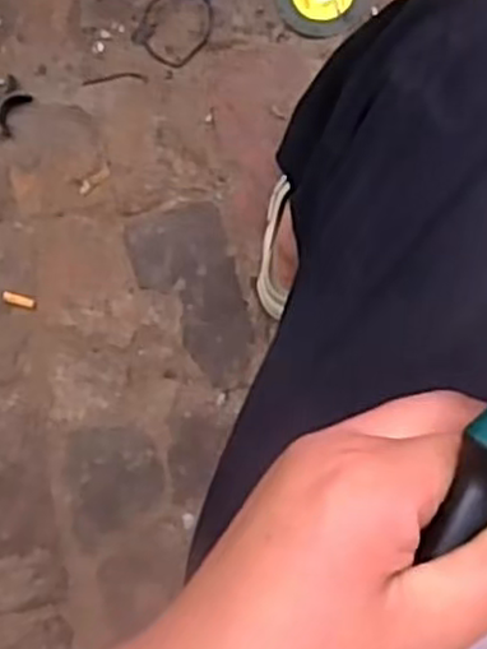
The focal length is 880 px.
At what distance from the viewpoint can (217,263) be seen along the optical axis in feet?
3.081

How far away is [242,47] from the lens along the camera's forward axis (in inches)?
36.61

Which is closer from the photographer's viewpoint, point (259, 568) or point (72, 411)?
point (259, 568)

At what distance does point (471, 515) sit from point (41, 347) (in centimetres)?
78.6

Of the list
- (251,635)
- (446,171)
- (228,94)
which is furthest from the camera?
(228,94)

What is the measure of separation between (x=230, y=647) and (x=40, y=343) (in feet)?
2.545

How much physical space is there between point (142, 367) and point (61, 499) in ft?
0.535

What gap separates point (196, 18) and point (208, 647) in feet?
2.689

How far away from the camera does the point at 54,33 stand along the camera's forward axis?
976 millimetres

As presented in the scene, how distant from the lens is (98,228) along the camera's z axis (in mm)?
963

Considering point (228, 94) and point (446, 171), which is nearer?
point (446, 171)

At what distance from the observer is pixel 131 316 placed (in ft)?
3.136

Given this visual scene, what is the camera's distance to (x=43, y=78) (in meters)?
0.974

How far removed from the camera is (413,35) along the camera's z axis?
1.450 feet

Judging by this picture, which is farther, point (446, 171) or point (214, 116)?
point (214, 116)

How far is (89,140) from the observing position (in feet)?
3.174

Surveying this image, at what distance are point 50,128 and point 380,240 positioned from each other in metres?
0.638

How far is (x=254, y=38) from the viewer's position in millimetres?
927

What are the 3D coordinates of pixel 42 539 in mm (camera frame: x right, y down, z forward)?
(-213, 229, 961)

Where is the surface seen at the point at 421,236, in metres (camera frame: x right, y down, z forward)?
(0.086, -0.043, 0.419)

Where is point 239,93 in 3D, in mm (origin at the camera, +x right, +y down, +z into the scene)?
(-5, -248, 933)

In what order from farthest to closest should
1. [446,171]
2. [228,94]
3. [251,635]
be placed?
[228,94] > [446,171] > [251,635]

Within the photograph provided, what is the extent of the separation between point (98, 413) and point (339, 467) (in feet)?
2.468
